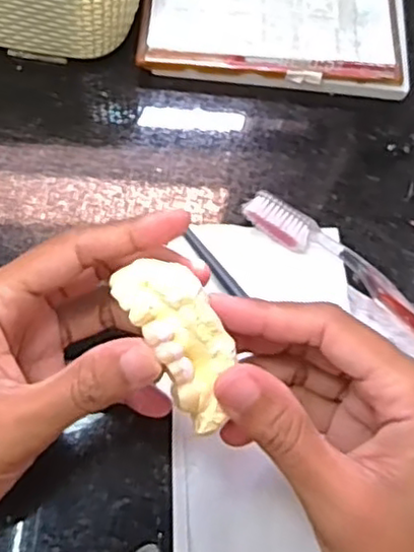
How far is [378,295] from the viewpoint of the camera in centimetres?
34.6

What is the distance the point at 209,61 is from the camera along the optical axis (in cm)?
37.2

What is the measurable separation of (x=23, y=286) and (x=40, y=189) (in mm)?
116

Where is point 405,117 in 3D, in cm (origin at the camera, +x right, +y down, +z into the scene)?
(11.9, -9.5, 39.1)

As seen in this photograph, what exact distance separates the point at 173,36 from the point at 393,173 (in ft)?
0.490

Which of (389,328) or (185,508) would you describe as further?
(389,328)

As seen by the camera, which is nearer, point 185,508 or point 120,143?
point 185,508

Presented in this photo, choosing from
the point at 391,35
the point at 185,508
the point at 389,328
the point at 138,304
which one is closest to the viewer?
the point at 138,304

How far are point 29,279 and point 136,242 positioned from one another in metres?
0.043

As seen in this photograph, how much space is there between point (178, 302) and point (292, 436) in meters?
0.058

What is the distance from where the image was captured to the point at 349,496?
22.7cm

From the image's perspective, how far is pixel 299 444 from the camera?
0.231 meters

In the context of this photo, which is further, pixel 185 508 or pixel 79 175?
pixel 79 175

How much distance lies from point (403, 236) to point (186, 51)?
16.0 cm

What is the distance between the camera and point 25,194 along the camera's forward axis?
35.1cm

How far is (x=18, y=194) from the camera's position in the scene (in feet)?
1.150

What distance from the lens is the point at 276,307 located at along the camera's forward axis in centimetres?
24.7

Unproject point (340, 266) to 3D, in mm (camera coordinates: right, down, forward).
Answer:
(69, -6, 351)

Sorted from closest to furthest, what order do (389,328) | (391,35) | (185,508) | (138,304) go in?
(138,304) < (185,508) < (389,328) < (391,35)

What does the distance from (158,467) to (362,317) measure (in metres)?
0.123

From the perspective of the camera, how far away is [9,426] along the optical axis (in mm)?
232

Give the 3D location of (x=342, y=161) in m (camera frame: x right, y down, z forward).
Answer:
(0.078, -0.066, 0.378)

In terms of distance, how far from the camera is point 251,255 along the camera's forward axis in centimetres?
34.9
